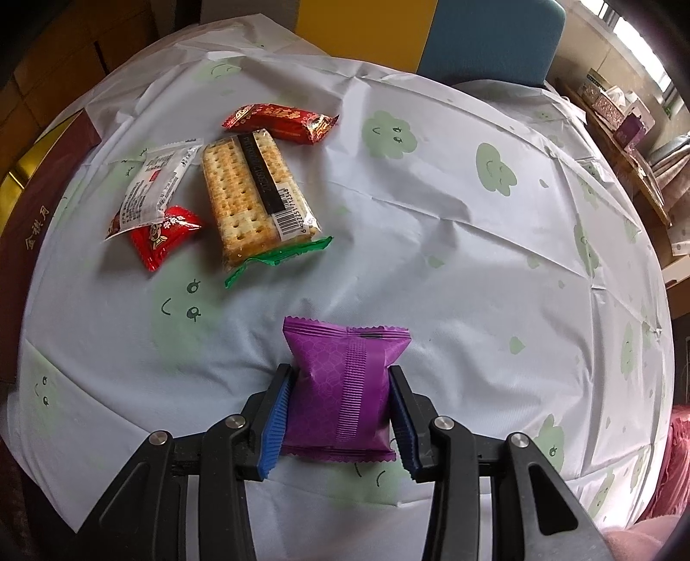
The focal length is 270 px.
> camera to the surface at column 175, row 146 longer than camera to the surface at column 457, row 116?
no
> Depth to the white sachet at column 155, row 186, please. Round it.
5 inches.
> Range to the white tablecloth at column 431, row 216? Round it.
Around 6 inches.
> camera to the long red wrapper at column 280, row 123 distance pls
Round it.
It's about 6 inches away.
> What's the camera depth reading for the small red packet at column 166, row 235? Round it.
Its depth is about 5 inches.
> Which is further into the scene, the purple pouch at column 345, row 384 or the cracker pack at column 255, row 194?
That would be the cracker pack.
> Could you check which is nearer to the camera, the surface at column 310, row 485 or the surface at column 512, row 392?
The surface at column 310, row 485 is closer to the camera.
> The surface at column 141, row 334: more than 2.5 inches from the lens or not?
yes
